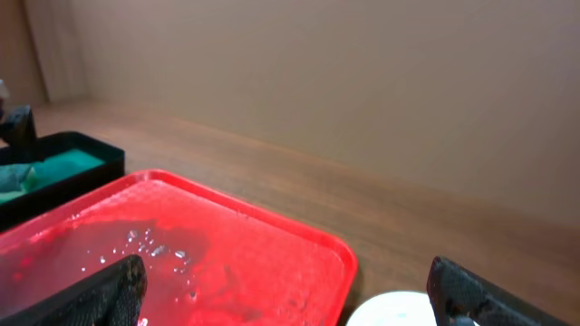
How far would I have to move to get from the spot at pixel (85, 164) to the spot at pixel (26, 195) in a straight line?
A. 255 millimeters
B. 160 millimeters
B.
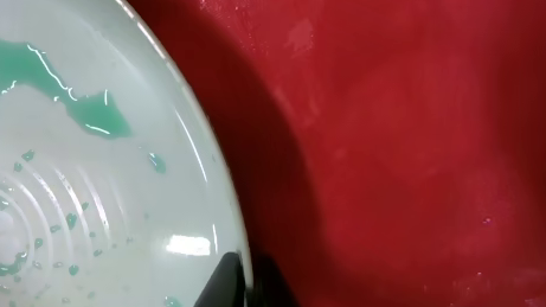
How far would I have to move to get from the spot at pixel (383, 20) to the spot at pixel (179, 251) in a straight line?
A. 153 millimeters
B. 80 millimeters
B.
